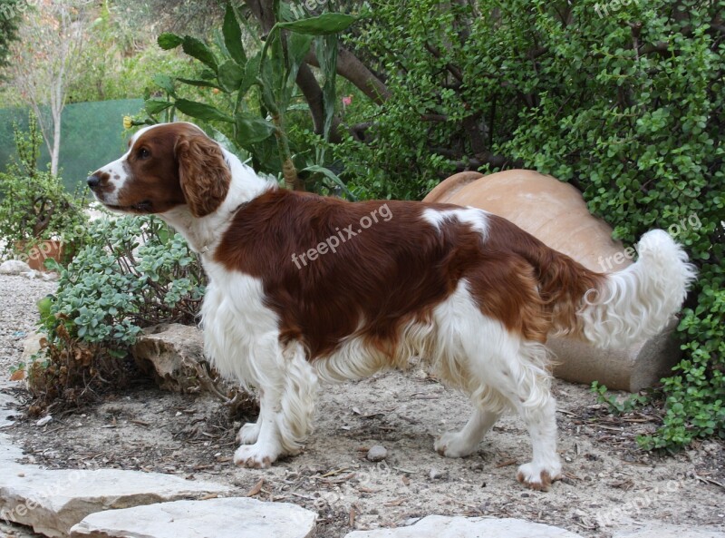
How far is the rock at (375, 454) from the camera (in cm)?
367.2
